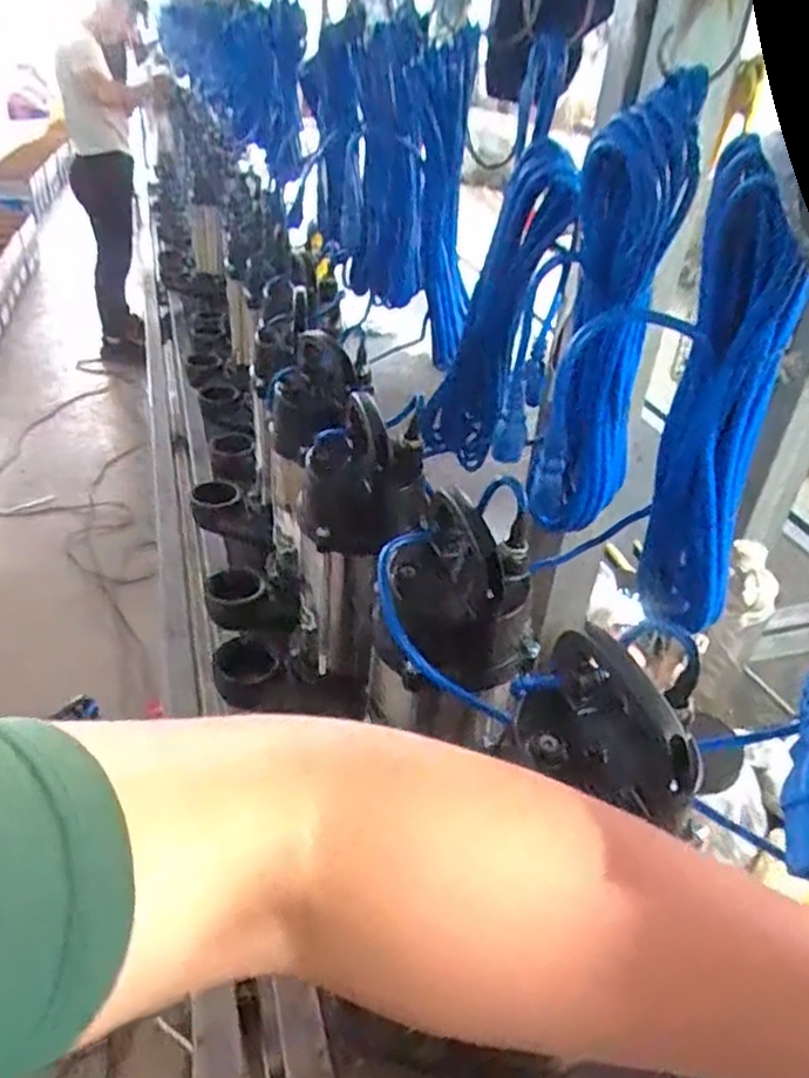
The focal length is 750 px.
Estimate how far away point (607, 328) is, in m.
0.533
